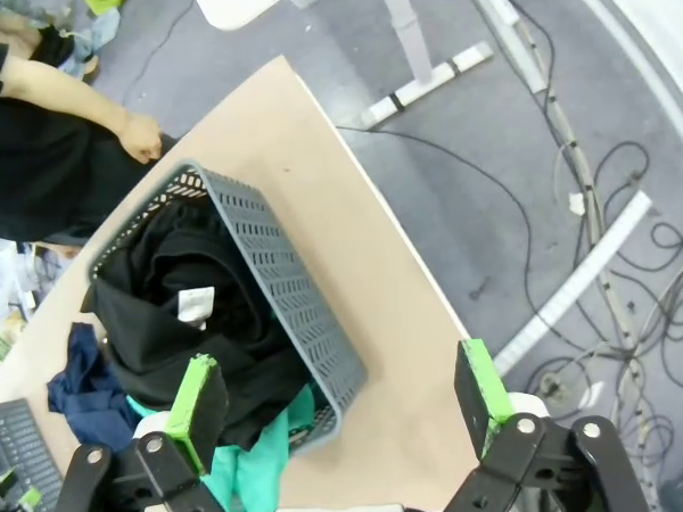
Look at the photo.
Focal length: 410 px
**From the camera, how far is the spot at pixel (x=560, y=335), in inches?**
45.7

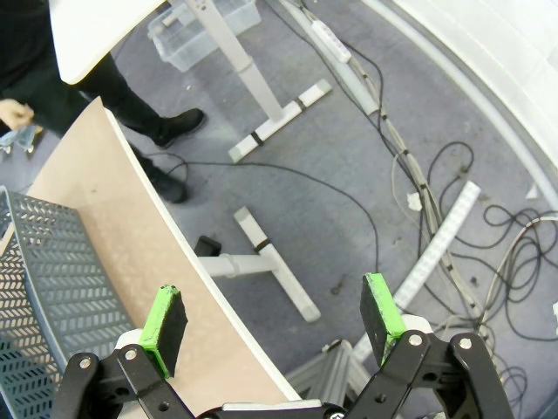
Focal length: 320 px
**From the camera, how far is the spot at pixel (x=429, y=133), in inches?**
43.6

